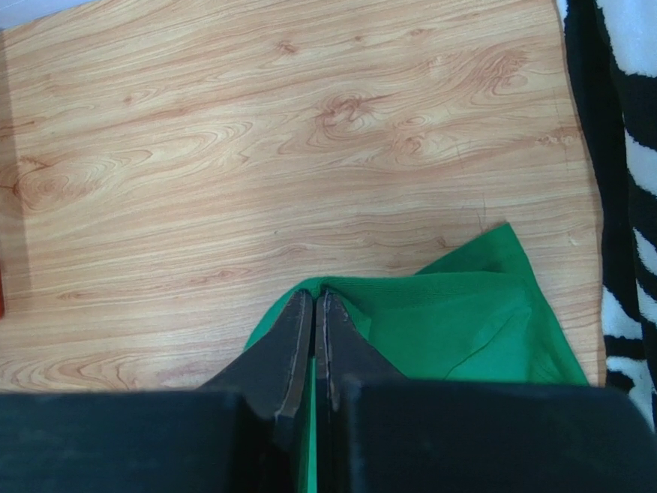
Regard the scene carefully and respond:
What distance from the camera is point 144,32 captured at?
411 millimetres

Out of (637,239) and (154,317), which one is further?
(154,317)

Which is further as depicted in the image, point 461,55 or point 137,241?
point 137,241

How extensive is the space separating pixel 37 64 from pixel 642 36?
1.555ft

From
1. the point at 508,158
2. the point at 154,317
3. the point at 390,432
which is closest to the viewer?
the point at 390,432

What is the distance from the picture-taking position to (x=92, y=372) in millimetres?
423

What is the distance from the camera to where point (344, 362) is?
0.088 meters

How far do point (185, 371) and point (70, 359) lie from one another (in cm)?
11.5

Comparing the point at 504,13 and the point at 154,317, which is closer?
the point at 504,13

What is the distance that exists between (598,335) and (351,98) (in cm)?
24.6

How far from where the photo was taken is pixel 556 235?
13.46 inches

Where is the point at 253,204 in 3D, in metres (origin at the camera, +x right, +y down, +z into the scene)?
(-0.061, -0.034, 0.390)

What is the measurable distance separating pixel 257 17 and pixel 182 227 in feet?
0.600

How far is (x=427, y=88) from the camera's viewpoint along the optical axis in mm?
361

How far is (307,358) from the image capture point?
0.092 metres

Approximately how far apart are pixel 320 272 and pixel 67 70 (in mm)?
298

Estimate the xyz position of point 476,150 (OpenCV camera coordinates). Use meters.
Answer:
(0.107, -0.070, 0.353)

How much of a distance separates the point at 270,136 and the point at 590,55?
23.2 centimetres

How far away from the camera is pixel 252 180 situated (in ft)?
1.280

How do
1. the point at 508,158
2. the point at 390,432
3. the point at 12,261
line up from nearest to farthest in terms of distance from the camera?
the point at 390,432
the point at 508,158
the point at 12,261

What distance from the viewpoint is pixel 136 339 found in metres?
0.413

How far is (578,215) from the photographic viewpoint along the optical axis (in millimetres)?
339

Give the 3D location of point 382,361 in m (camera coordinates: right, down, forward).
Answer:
(0.010, 0.021, 0.088)
